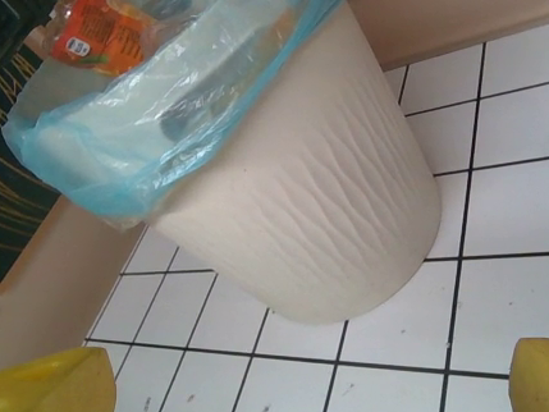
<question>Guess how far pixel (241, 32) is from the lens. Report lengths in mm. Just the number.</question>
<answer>272</answer>
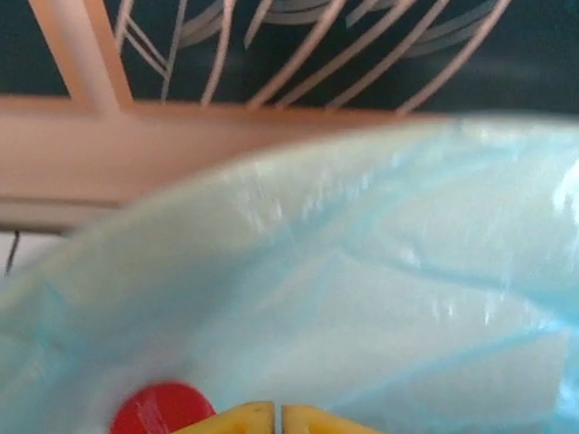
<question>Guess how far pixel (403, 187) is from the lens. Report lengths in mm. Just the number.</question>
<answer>118</answer>
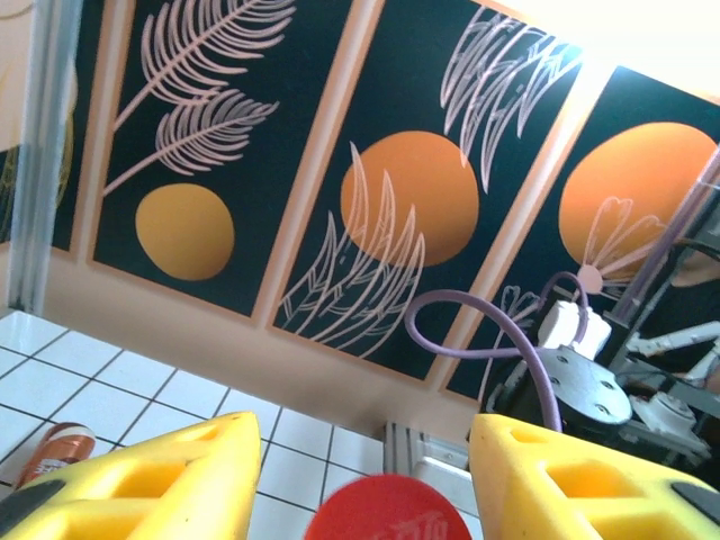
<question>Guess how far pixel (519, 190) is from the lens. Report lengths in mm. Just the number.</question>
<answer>720</answer>
